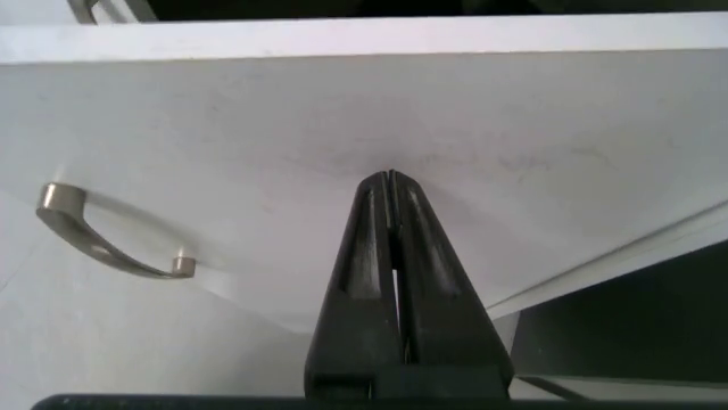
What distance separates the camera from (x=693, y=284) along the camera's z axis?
0.398 meters

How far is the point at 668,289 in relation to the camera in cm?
42.9

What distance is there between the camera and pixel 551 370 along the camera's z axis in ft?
2.048

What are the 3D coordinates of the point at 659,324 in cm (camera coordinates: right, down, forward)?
(34.4, 14.1, 42.2)

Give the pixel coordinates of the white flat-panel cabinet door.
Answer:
[455,125]

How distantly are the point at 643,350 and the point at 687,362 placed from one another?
0.222ft

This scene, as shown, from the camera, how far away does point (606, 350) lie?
19.61 inches

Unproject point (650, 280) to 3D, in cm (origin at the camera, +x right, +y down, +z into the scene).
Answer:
(37.0, 10.1, 46.8)

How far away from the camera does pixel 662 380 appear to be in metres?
0.389

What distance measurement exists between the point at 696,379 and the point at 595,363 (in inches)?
6.73

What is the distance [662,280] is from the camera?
1.461ft

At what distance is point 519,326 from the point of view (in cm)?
85.0

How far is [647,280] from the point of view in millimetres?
470

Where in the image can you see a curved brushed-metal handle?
[96,245]
